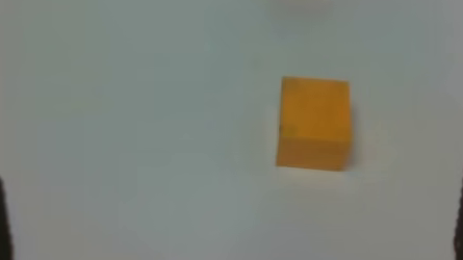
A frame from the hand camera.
Operator: Could you tell me the width of the orange block seen at (315, 117)?
A: 3.9 centimeters B: 5.6 centimeters C: 2.7 centimeters
Robot: A
